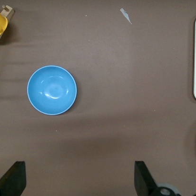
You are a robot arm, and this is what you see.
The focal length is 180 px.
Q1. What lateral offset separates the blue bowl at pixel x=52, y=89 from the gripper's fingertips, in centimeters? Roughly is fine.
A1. 11cm to the left

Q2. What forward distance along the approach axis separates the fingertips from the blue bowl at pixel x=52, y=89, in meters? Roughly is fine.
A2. 0.38m

